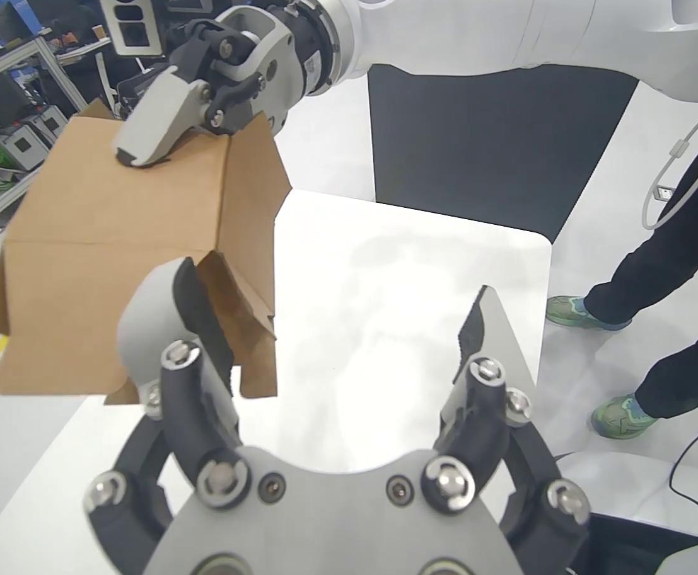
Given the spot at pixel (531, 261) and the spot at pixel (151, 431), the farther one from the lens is the spot at pixel (531, 261).
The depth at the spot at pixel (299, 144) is 2165 millimetres.
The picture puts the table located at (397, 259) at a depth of 531 millimetres.
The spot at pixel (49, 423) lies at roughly 1144 millimetres from the camera.
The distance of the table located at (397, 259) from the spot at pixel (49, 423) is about 1605 millimetres.
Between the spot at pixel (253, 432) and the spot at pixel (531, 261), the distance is 493 millimetres.
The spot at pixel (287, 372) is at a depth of 441 millimetres.
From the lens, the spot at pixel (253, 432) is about 398 millimetres away.
